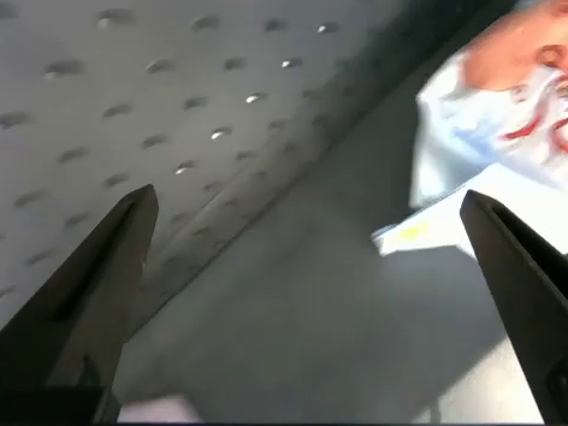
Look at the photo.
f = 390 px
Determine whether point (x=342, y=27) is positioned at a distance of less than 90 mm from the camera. No.
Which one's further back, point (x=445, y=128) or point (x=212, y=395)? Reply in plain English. The more distant is point (x=212, y=395).
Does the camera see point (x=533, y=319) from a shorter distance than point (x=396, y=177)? Yes.
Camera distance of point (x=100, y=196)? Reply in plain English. 185 mm or so.
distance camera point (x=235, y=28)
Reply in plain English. 170 mm or so.
